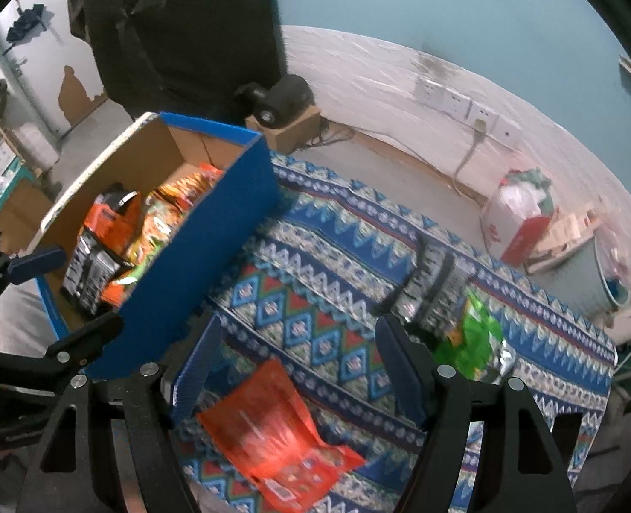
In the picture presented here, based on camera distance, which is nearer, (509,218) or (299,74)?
(509,218)

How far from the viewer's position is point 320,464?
180 millimetres

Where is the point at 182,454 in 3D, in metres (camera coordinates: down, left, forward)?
(0.208, 0.133, 0.189)

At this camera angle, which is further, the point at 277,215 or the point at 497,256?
the point at 497,256

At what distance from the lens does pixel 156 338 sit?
0.230 metres

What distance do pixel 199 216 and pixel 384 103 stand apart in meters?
0.764

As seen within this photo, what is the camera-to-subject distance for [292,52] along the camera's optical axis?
2.426ft

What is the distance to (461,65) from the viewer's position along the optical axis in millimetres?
471

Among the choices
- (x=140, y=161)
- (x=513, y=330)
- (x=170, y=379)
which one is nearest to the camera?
(x=170, y=379)

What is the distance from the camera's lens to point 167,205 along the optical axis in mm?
296

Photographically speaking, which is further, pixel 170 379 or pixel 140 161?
pixel 140 161

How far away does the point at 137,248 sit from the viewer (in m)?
0.289

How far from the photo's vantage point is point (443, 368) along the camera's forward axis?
0.072m

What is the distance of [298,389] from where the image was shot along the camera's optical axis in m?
0.243

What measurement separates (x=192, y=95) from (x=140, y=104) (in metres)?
0.197

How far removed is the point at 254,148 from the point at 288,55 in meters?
0.807

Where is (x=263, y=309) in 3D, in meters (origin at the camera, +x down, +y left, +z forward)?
(0.055, 0.053, 0.264)

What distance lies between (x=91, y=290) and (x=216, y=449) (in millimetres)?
232

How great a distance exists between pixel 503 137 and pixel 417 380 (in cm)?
78.7

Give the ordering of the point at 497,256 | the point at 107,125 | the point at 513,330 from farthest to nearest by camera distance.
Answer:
the point at 107,125 > the point at 497,256 > the point at 513,330

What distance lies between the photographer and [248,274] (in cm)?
29.0

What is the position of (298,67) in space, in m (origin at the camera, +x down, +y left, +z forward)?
(-0.694, 0.051, 0.789)

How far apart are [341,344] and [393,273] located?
0.100m
